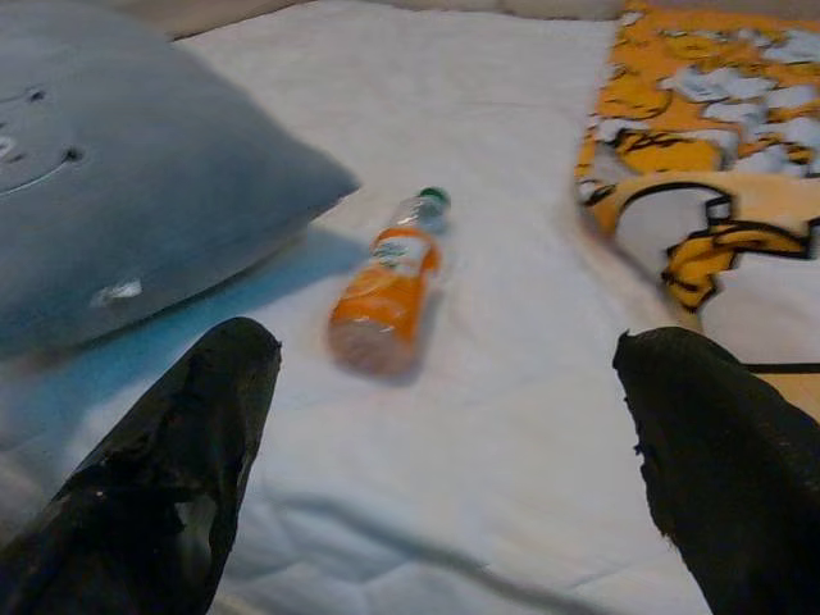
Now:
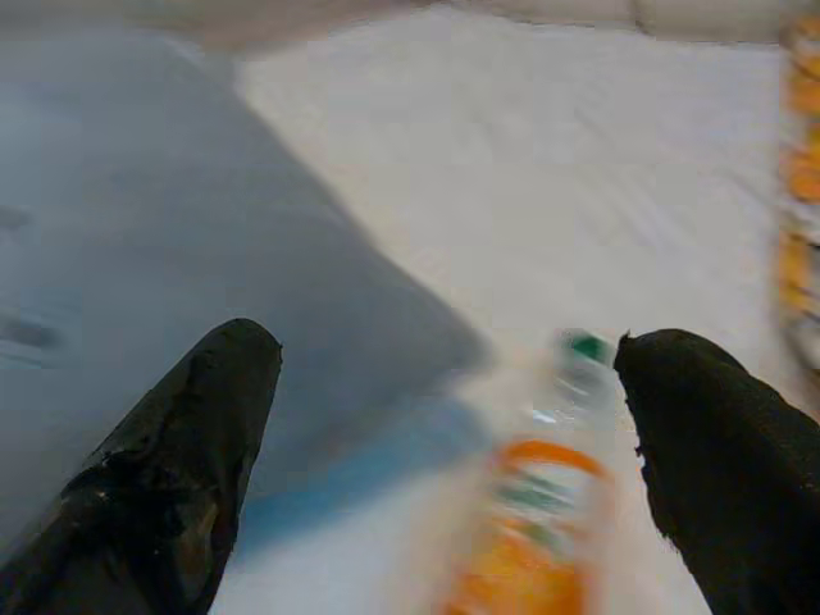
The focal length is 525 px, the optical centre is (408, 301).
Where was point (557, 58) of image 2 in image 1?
[435, 36]
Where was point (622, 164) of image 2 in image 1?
[476, 104]
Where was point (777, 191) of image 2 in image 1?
[589, 115]
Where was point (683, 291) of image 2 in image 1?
[509, 175]
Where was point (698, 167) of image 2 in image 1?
[535, 102]
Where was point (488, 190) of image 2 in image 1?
[371, 126]
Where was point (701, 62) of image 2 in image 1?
[551, 34]
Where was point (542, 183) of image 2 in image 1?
[413, 119]
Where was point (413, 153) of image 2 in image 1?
[311, 106]
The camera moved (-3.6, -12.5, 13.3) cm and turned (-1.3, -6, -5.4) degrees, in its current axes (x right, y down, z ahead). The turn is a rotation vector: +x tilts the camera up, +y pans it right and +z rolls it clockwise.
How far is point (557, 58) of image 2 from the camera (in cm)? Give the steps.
Match in image 1: (435, 36)
Lens distortion: small
Corrected for the turn = (435, 36) rotated by (1.3, 6, 5.4) degrees = (517, 24)
Parallax in x = 517 - 557 = -40 px
Pixels from centre = 517 - 408 = 109 px
Depth = (focal length * move right - pixels from centre * move ahead) / parallax = (525 * (-3.6) - 109 * 13.3) / (-40) = (-1890 - 1449.7) / (-40) = -3339.7 / (-40) = 83.5 cm
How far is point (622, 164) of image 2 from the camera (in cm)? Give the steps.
Match in image 1: (476, 104)
Lens distortion: small
Corrected for the turn = (476, 104) rotated by (1.3, 6, 5.4) degrees = (553, 96)
Parallax in x = 553 - 622 = -69 px
Pixels from centre = 553 - 408 = 145 px
Depth = (focal length * move right - pixels from centre * move ahead) / parallax = (525 * (-3.6) - 145 * 13.3) / (-69) = (-1890 - 1928.5) / (-69) = -3818.5 / (-69) = 55.3 cm
